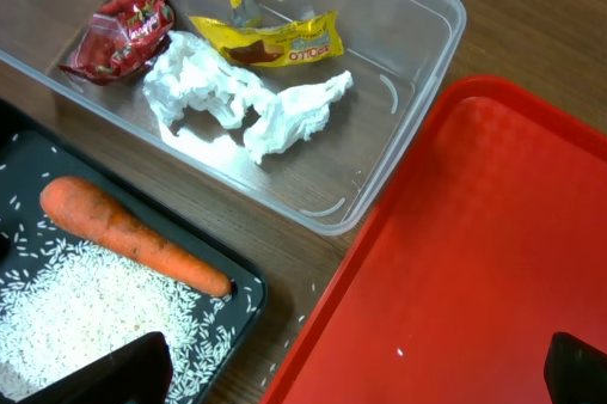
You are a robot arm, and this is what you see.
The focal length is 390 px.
### Quick check: fingertips to the black tray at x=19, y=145, along the approach axis, how far? Use a full sentence.
The remaining forward travel before the fingers are even with the black tray is 0.239 meters.

### how far is the carrot at x=80, y=208 away from the gripper tips
Use a full sentence.
From the end effector fingertips to the carrot at x=80, y=208 it is 0.273 meters.

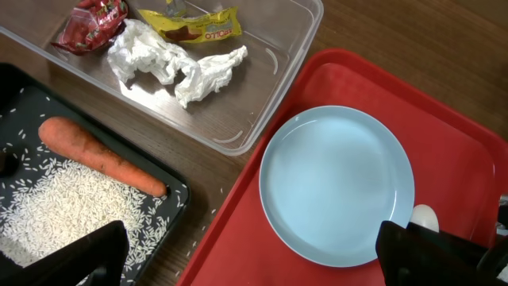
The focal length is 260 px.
### Quick check: fingertips to the carrot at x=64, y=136, along the approach axis, how far? Use a full sentence.
The remaining forward travel before the fingers are even with the carrot is 0.179 meters.

### how far is the plate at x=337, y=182 away from the gripper tips
Use a full sentence.
From the end effector fingertips to the plate it is 0.246 meters.

